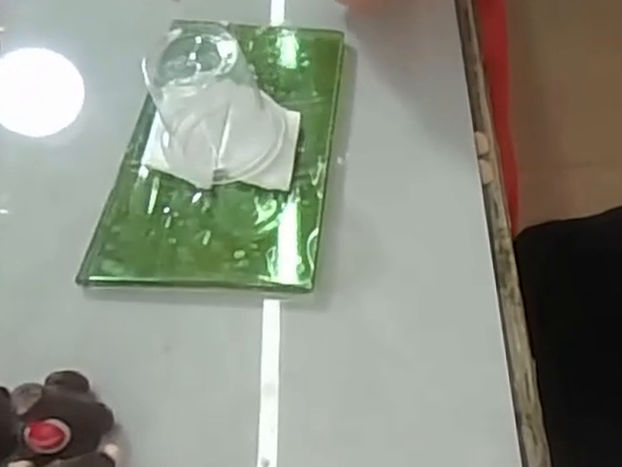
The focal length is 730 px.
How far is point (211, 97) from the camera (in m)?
0.200
